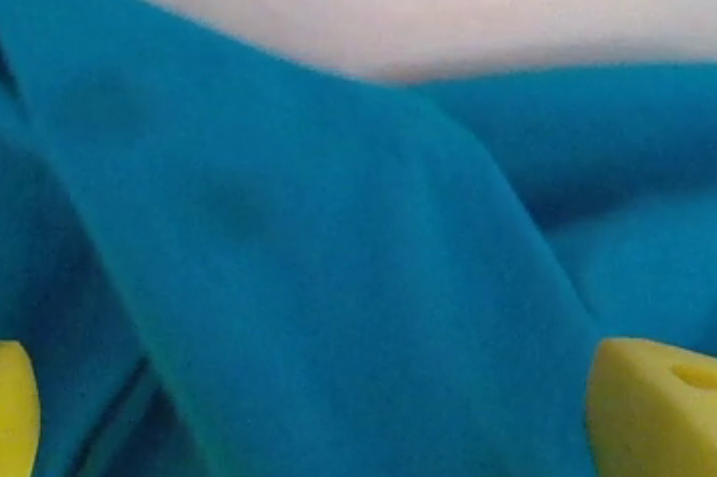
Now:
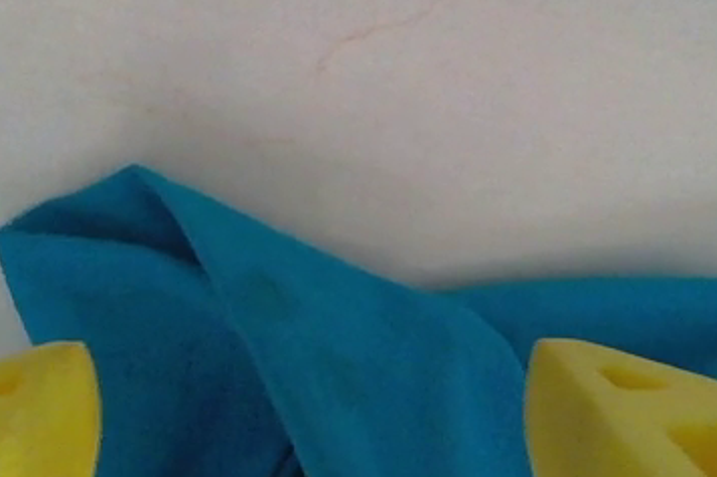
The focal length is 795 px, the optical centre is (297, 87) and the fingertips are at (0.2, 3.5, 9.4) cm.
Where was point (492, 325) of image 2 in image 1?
[459, 121]
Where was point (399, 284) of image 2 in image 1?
[328, 73]
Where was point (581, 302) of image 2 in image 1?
[577, 95]
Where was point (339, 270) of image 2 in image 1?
[238, 58]
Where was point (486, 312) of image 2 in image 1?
[450, 107]
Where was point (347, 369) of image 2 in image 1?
[238, 194]
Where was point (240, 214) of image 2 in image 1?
out of view
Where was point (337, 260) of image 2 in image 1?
[237, 43]
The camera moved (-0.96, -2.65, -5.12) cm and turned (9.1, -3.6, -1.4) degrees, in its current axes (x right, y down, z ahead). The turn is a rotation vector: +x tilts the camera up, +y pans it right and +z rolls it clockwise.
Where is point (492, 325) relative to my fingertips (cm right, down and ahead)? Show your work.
Match in image 1: (459, 121)
Lens distortion: small
Without the rotation = (459, 121) rotated by (-9.1, 3.6, 1.4) degrees = (513, 256)
Shift in y = 256 − 325 = -69 px
Pixels from centre = 256 − 87 = 169 px
Depth = (focal length × move down − pixels from centre × move ahead) ÷ shift = (795 × (-2.65) − 169 × (-5.12)) ÷ (-69) = (-2106.75 − (-865.28)) ÷ (-69) = -1241.47 ÷ (-69) = 18.0 cm
Right of the camera = (x − centre x) × depth ÷ focal length = (492 − 297) × 18.0 ÷ 795 = 4.4 cm
Down from the camera = (y − centre y) × depth ÷ focal length = (325 − 87) × 18.0 ÷ 795 = 5.4 cm
From the fingertips = (right, down, depth) − fingertips = (4.4, 5.4, 18.0) − (0.2, 3.5, 9.4) = (4.2, 1.9, 8.6) cm
Would the fingertips close on that exact spot? no
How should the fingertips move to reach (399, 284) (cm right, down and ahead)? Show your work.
Match in image 1: (328, 73)
Lens distortion: small
Without the rotation = (328, 73) rotated by (-9.1, 3.6, 1.4) degrees = (378, 202)
Shift in y = 202 − 284 = -82 px
Pixels from centre = 202 − 87 = 115 px
Depth = (focal length × move down − pixels from centre × move ahead) ÷ shift = (795 × (-2.65) − 115 × (-5.12)) ÷ (-82) = (-2106.75 − (-588.8)) ÷ (-82) = -1517.95 ÷ (-82) = 18.5 cm
Right of the camera = (x − centre x) × depth ÷ focal length = (399 − 297) × 18.5 ÷ 795 = 2.4 cm
Down from the camera = (y − centre y) × depth ÷ focal length = (284 − 87) × 18.5 ÷ 795 = 4.6 cm
From the fingertips = (right, down, depth) − fingertips = (2.4, 4.6, 18.5) − (0.2, 3.5, 9.4) = (2.2, 1.1, 9.1) cm
Would the fingertips close on that exact spot? no
